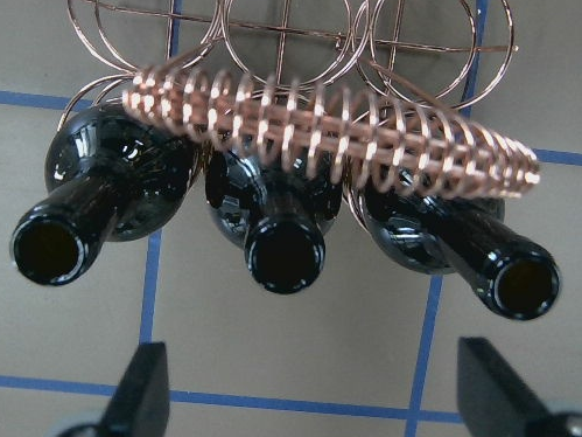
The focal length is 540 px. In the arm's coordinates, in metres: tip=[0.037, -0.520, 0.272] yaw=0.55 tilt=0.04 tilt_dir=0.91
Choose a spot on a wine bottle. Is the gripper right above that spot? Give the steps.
Wine bottle: pixel (118, 174)
Going straight down, the gripper lands at: (271, 195)
Error right in the picture ~ -0.077 m
Error up in the picture ~ 0.043 m
Picture right, in the arm's axes = (cos(yaw), sin(yaw)) = (cos(0.55), sin(0.55)) = (0.853, 0.523)
Picture up, in the arm's axes = (-sin(yaw), cos(yaw)) = (-0.523, 0.853)
Move = error right * picture right + error up * picture up = -0.077 * (0.853, 0.523) + 0.043 * (-0.523, 0.853) = (-0.088, -0.004) m
Goal = tip + move = (0.037, -0.520) + (-0.088, -0.004) = (-0.051, -0.524) m
Distance to move = sqrt((-0.088)**2 + (-0.004)**2) = 0.088 m
Lined up (within 0.02 m)? 0.088 >= 0.02, so no
